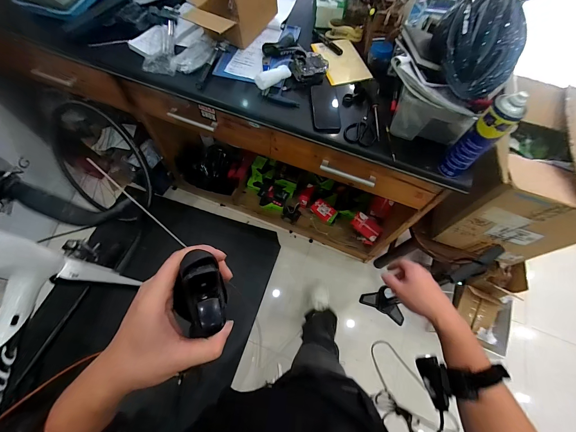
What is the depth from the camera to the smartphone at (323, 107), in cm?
79.9
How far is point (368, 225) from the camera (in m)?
1.282
